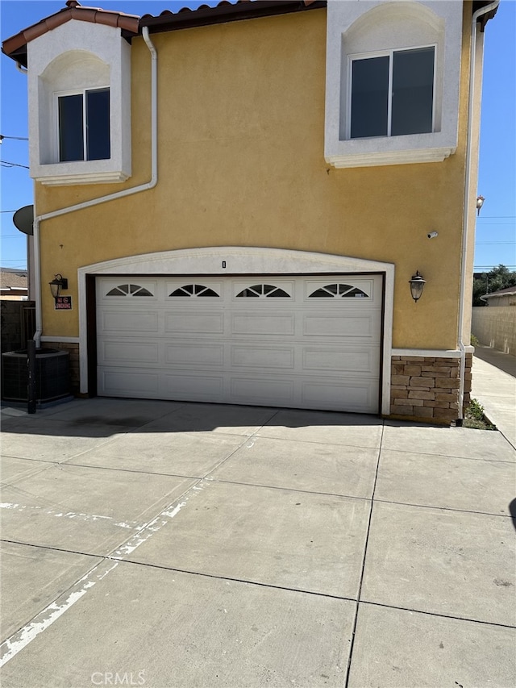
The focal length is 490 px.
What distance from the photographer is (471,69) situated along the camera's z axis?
7215 millimetres

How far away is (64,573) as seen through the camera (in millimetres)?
3396

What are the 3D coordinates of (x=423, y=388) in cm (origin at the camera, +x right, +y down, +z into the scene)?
(253, 68, 755)

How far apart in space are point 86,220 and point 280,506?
22.1ft

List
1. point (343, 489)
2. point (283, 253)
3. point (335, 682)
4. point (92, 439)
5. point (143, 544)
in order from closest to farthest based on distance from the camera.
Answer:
point (335, 682) < point (143, 544) < point (343, 489) < point (92, 439) < point (283, 253)

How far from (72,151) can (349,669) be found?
940 cm

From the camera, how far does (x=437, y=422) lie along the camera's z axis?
7.52 m

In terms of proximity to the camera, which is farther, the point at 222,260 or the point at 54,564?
the point at 222,260

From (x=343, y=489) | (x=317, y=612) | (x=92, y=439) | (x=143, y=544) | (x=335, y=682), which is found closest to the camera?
(x=335, y=682)

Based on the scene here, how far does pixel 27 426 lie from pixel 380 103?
7.26m

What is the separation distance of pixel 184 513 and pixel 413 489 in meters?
2.29

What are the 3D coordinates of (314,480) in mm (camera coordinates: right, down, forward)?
(588, 1429, 5184)

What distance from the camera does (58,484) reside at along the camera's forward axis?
16.5 feet

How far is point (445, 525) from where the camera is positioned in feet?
13.7

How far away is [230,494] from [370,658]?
234 centimetres

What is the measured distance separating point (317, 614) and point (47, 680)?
1.49 meters

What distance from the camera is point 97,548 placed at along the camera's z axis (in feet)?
12.2

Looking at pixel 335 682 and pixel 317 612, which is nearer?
pixel 335 682

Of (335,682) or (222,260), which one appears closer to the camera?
(335,682)

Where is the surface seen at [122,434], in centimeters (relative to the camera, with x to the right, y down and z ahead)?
(-190, 126, 690)

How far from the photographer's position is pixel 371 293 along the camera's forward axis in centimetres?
793

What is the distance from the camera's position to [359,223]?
7.61 meters

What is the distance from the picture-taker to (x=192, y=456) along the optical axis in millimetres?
5906
